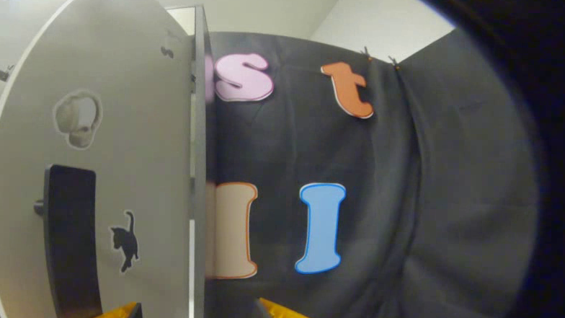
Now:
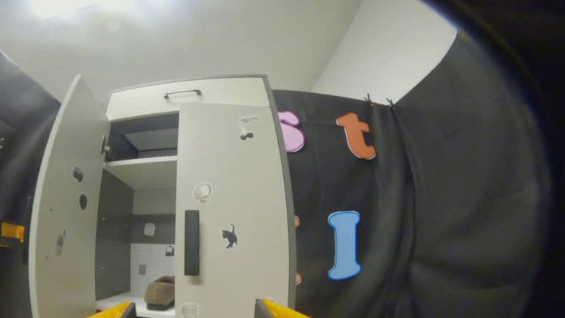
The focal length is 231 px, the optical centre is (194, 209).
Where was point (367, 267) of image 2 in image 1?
[350, 259]
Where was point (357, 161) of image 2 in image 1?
[347, 119]
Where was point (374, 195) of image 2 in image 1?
[368, 166]
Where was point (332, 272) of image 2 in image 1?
[301, 264]
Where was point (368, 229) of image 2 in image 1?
[356, 210]
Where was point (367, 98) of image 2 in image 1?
[364, 51]
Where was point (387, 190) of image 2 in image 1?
[385, 161]
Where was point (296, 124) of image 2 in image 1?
[263, 68]
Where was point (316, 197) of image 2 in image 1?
[283, 160]
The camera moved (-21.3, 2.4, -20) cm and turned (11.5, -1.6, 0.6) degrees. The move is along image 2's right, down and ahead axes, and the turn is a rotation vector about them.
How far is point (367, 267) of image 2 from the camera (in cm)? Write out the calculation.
In image 1: (350, 259)
Lens distortion: too large to triangulate
Estimated depth ≈ 77.6 cm
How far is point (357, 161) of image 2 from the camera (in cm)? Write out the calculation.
In image 1: (347, 119)
Lens distortion: too large to triangulate
Estimated depth ≈ 85.5 cm
